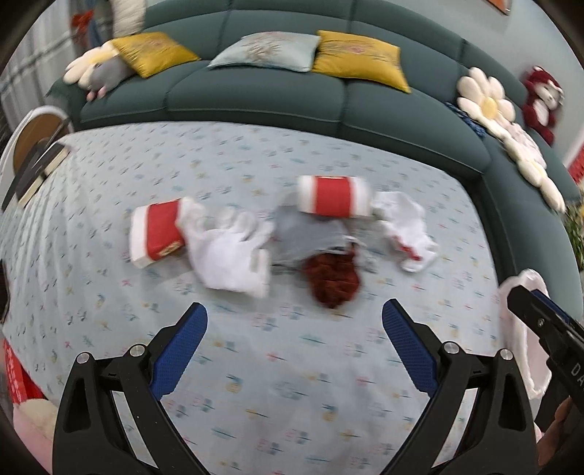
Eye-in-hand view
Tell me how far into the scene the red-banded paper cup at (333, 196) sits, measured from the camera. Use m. Looks like 0.263 metres.
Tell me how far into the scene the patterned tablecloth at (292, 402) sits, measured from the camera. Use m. Looks like 0.172 metres.
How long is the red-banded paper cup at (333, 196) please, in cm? Around 9.2 centimetres, longest side.
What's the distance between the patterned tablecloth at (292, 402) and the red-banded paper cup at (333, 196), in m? Approximately 0.230 metres.
